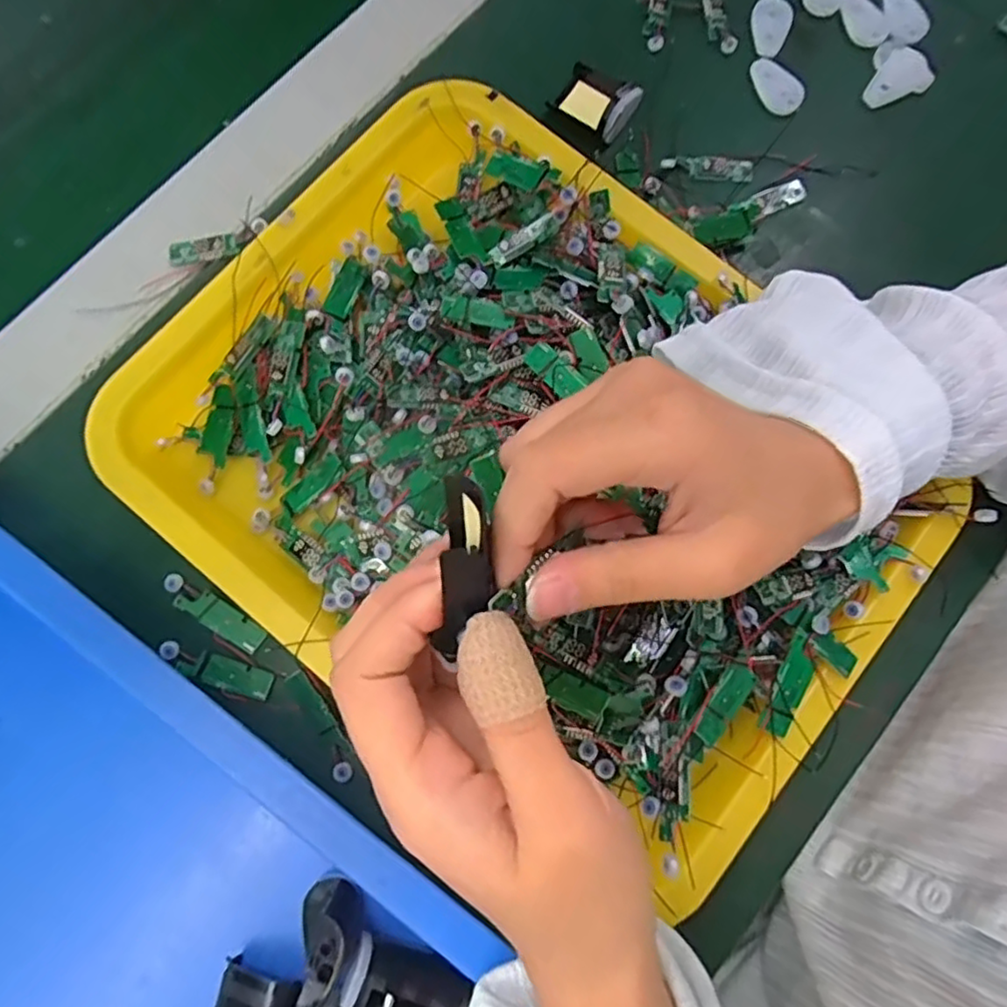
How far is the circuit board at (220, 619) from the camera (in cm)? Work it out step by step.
Opposite edges: (178, 593), (259, 648)
Actual size ~ 4.5 cm
Size in pixels = sqrt((259 - 178)**2 + (648 - 593)**2) = 98 px
Focal length ~ 640 px
Depth = focal length * actual size / size in pixels = 640 * 4.5 / 98 = 29.4 cm
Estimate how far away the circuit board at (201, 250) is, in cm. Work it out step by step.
Opposite edges: (168, 259), (241, 245)
Actual size ~ 3.8 cm
Size in pixels = sqrt((241 - 168)**2 + (259 - 245)**2) = 74 px
Depth = focal length * actual size / size in pixels = 640 * 3.8 / 74 = 32.9 cm
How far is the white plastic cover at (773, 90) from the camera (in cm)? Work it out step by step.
Opposite edges: (750, 65), (798, 109)
Actual size ~ 3.6 cm
Size in pixels = sqrt((798 - 750)**2 + (109 - 65)**2) = 65 px
Depth = focal length * actual size / size in pixels = 640 * 3.6 / 65 = 35.4 cm
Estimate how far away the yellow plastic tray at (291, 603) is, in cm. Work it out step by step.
Opposite edges: (239, 251), (838, 710)
Actual size ~ 33.9 cm
Size in pixels = sqrt((838 - 239)**2 + (710 - 251)**2) = 755 px
Depth = focal length * actual size / size in pixels = 640 * 33.9 / 755 = 28.7 cm
